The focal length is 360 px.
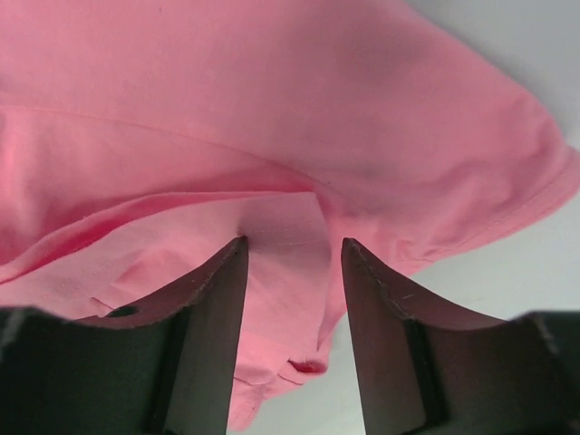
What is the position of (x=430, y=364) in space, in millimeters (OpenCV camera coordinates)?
(22, 23, 57)

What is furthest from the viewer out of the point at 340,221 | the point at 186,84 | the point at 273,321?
the point at 273,321

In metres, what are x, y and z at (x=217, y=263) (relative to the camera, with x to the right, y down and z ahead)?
(-0.025, 0.014, 0.114)

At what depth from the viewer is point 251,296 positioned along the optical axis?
18.4cm

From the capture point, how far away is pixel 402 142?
0.152 metres

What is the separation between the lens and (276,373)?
22.8 centimetres

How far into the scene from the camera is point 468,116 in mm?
150

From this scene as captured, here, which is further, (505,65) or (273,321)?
(273,321)

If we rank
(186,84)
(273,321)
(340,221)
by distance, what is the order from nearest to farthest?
(186,84) → (340,221) → (273,321)

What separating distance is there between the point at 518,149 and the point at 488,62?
4.0 cm

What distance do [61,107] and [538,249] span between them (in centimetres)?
25.7

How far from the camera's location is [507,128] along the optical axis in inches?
5.91

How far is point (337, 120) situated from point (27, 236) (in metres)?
0.145

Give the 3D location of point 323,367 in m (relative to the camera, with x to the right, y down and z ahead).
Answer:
(0.019, 0.097, 0.233)

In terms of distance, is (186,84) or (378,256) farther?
(378,256)

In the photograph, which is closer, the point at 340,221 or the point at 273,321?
the point at 340,221

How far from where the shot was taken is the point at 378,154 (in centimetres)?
15.2

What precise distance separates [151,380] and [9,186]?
0.137m

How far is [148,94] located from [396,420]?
0.138 meters

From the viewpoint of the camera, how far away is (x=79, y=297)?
16.7 centimetres

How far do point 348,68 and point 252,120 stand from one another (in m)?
0.044

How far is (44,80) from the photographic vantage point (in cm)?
13.5

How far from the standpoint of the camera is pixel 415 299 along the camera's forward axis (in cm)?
8.3
